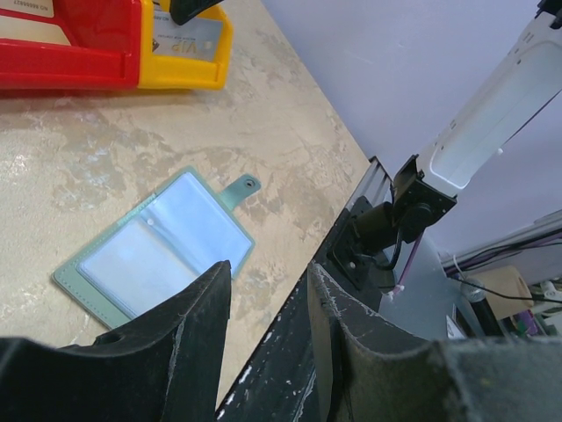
> point (x=435, y=111) vs point (x=529, y=261), which is further away
point (x=529, y=261)
> I'd like the distance from the camera to point (x=226, y=159).
approx. 38.6 cm
> Does the camera see point (x=292, y=27) from a shorter distance than point (x=84, y=211)? (yes/no)
no
> What distance separates point (x=61, y=62) from the camera?
approx. 23.3 cm
> Is distance camera to point (x=506, y=207) smaller than 110 cm? (yes/no)
yes
